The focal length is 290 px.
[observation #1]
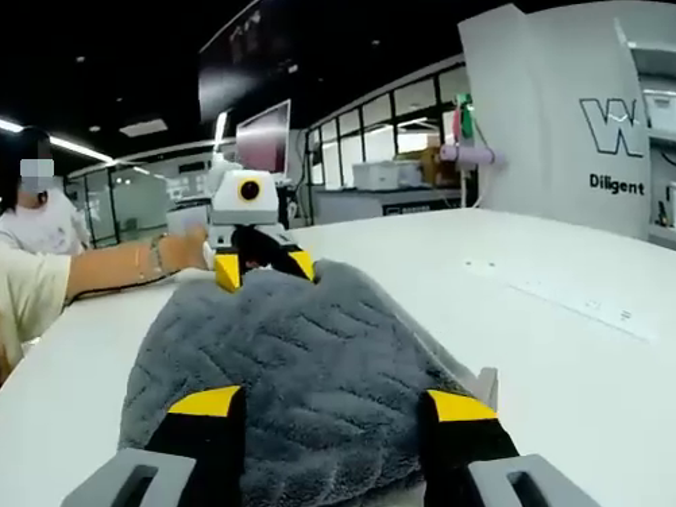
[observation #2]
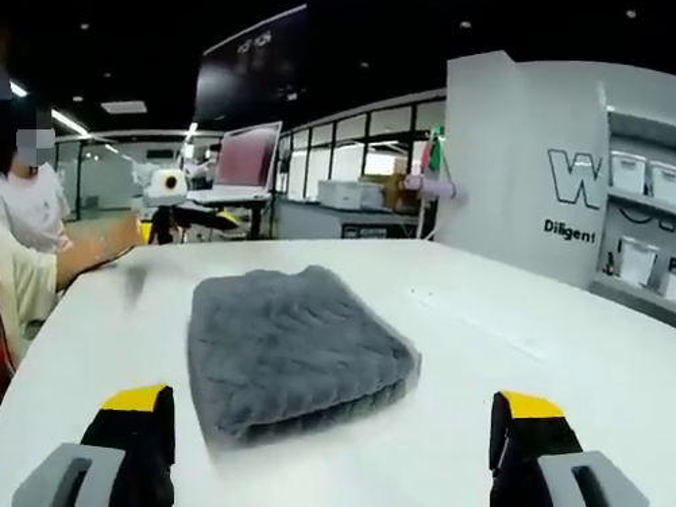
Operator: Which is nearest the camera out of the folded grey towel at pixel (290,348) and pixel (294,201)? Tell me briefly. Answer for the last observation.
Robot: The nearer one is the folded grey towel at pixel (290,348).
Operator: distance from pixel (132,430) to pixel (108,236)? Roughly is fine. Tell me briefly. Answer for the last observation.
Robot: ~0.5 m
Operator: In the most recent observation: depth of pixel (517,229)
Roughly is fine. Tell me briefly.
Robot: The depth is 2.2 m.
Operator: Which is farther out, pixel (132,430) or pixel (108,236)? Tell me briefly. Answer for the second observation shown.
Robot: Pixel (108,236) is farther.
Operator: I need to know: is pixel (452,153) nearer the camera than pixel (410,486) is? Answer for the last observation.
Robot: No
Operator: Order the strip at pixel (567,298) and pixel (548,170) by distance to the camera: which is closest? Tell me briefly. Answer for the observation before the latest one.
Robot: The strip at pixel (567,298) is closest.
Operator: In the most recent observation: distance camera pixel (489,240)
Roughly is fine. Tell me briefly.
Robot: I'd estimate 2.4 m.
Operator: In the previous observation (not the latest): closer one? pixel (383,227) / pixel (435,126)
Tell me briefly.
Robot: Pixel (383,227).
